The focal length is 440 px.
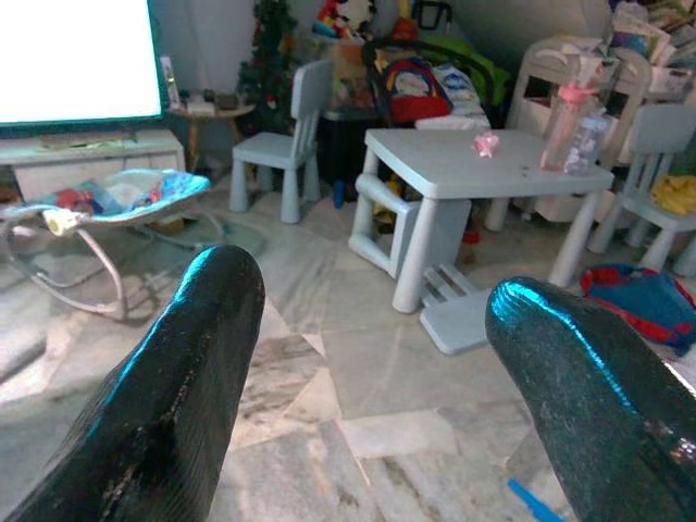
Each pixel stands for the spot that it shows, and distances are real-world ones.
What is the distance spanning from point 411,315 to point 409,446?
46.7 centimetres

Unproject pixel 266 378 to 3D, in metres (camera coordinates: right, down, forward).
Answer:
(-0.220, 0.309, 1.152)

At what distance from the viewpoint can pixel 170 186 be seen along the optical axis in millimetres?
1393

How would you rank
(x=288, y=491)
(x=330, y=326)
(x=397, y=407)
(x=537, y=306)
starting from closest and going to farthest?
(x=537, y=306) → (x=288, y=491) → (x=397, y=407) → (x=330, y=326)

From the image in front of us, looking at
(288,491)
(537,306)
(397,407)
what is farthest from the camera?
(397,407)

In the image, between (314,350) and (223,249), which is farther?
(314,350)

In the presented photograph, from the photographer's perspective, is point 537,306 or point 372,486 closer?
point 537,306

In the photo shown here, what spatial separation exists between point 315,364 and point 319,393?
0.094 metres

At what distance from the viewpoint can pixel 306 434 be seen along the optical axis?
103.2 centimetres

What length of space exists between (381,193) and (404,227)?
0.521 feet

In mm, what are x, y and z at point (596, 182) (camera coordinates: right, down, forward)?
(791, -251, 1437)

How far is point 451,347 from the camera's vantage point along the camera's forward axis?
1286 millimetres

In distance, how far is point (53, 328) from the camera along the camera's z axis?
1.211 m

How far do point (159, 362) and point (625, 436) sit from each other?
0.066 m

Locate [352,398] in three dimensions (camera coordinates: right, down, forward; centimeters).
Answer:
(0.2, 35.3, 113.1)

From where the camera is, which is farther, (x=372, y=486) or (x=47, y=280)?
(x=47, y=280)

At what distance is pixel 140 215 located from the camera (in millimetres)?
1152

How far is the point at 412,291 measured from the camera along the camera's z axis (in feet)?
4.563

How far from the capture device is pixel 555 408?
7.8 centimetres

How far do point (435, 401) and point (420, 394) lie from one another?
43 millimetres

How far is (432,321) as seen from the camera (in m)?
1.369

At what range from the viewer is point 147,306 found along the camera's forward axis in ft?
4.367
